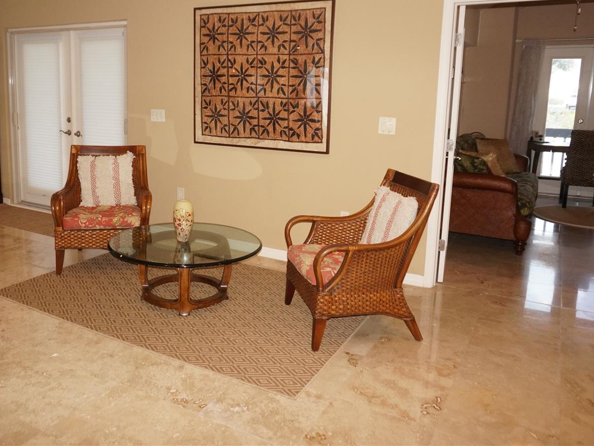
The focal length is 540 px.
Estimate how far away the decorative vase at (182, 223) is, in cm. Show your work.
Endpoints: (183, 198), (183, 242)
True span: about 29.3 cm
Span in pixels = 242 - 198 = 44 px
Distance = focal length * true span / span in pixels = 540 * 29.3 / 44 = 359.6 cm
